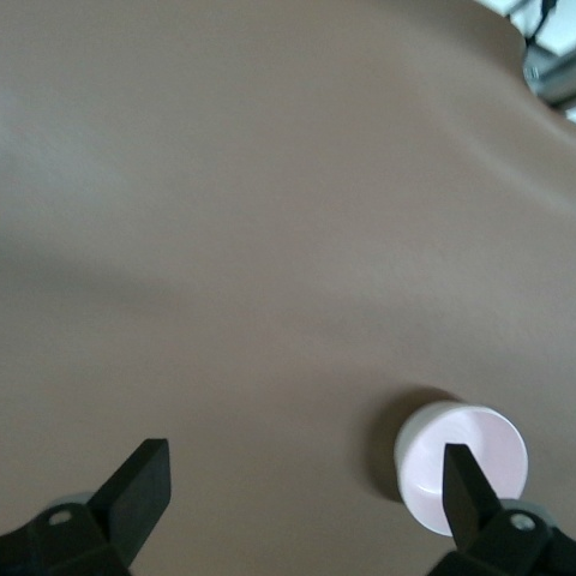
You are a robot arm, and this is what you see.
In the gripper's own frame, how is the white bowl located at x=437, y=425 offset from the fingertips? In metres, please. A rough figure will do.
Shift 0.10 metres to the right, 0.08 metres down and 0.25 metres forward.

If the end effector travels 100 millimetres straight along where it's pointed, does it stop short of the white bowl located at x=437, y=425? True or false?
True.

